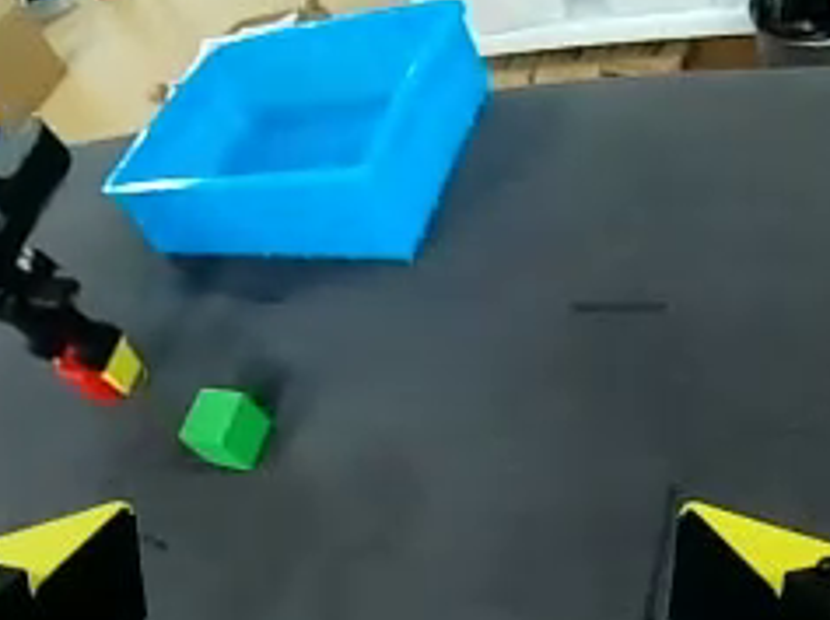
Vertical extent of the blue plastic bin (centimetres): 7
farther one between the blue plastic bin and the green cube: blue plastic bin
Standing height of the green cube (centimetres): 3
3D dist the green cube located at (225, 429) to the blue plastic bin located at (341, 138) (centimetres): 25
